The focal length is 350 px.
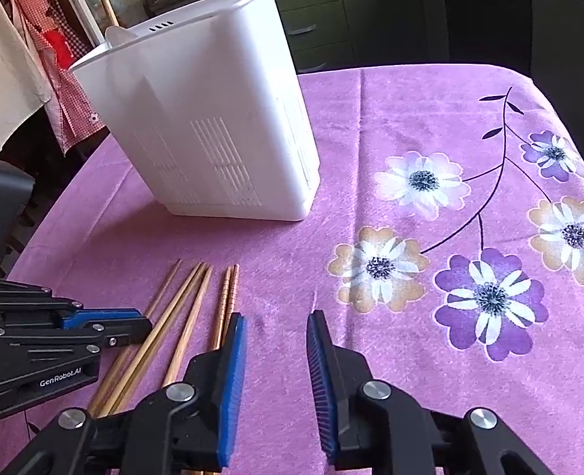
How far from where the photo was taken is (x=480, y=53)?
3.503 ft

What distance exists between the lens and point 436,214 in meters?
0.232

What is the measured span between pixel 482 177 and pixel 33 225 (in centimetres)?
243.8

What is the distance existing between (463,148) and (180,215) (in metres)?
0.252

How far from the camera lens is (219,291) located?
23.8 cm

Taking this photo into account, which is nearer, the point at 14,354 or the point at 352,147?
the point at 14,354

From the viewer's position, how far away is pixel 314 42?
157.3 cm

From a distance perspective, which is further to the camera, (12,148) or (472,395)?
(12,148)

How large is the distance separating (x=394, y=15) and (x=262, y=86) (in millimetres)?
1714

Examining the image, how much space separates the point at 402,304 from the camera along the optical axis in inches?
7.78

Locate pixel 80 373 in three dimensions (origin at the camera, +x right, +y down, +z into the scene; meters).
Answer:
(-0.103, 0.067, 0.142)

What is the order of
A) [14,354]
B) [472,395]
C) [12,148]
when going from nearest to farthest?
1. [14,354]
2. [472,395]
3. [12,148]

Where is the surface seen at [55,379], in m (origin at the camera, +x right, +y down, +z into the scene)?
(-0.106, 0.065, 0.125)

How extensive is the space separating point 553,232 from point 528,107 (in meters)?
0.167

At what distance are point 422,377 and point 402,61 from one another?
6.129 ft

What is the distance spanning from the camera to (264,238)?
0.259 metres

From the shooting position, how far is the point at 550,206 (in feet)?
0.682

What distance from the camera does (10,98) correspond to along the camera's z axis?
88.4 centimetres

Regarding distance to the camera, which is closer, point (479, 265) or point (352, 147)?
point (479, 265)

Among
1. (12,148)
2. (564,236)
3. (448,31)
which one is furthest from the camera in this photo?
(12,148)

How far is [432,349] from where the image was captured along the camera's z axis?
0.175 meters

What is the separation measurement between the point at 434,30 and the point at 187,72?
1690 mm

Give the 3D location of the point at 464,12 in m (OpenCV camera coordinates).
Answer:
(0.676, -0.855, 1.039)
